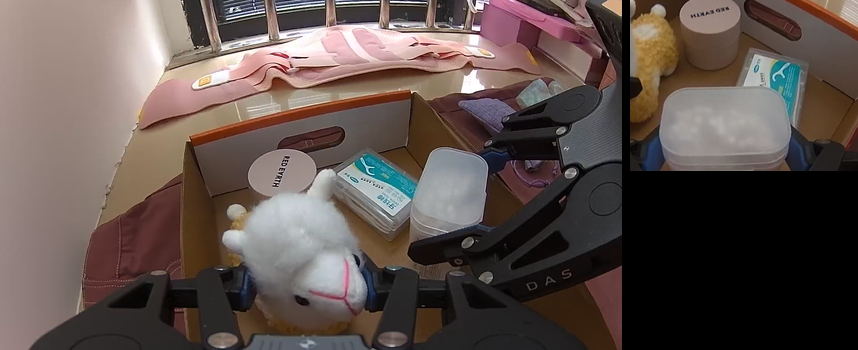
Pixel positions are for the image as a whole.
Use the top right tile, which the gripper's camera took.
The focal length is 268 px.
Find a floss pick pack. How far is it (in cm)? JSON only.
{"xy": [776, 75], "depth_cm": 21.8}
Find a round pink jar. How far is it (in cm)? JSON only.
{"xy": [710, 35], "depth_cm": 21.8}
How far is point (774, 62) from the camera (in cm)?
22.8
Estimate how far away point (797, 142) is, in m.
0.10
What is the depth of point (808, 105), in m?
0.23
